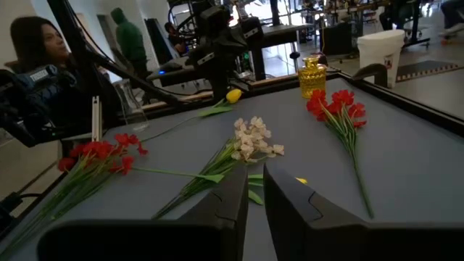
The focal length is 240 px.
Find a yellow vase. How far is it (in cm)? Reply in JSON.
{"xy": [312, 73], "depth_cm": 60.2}
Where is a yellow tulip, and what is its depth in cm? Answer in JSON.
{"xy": [234, 94], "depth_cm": 68.3}
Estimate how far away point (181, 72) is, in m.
1.099
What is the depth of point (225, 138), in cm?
51.6
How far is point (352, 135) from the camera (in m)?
0.407
